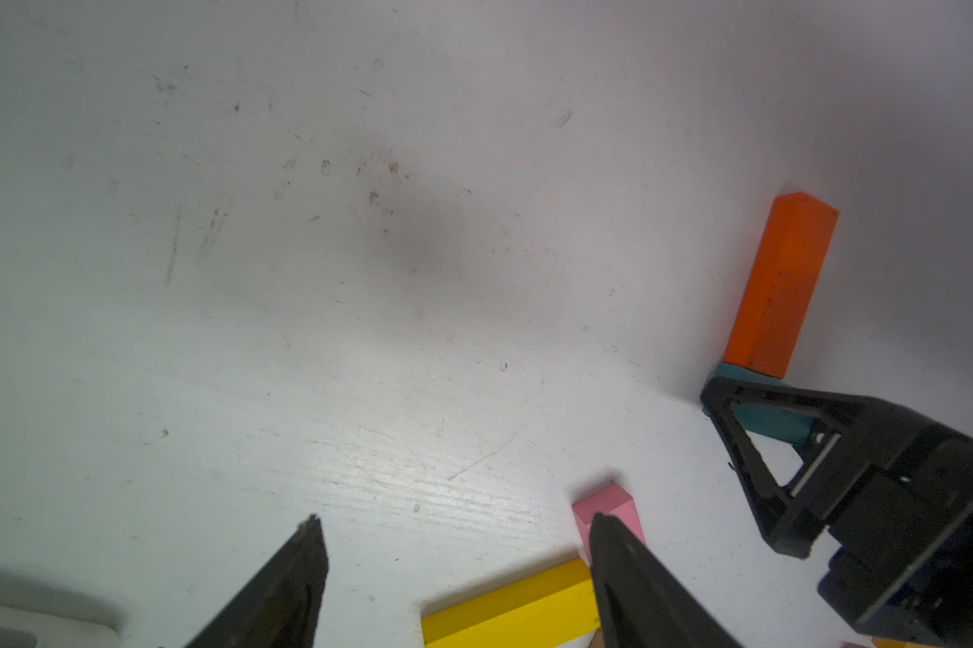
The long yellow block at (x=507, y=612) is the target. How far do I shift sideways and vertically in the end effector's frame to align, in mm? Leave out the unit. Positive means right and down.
(20, 114)
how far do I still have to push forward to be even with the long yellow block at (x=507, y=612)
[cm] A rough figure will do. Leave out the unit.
4
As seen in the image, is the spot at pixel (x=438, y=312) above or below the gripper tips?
above
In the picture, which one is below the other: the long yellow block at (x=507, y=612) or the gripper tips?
the long yellow block at (x=507, y=612)
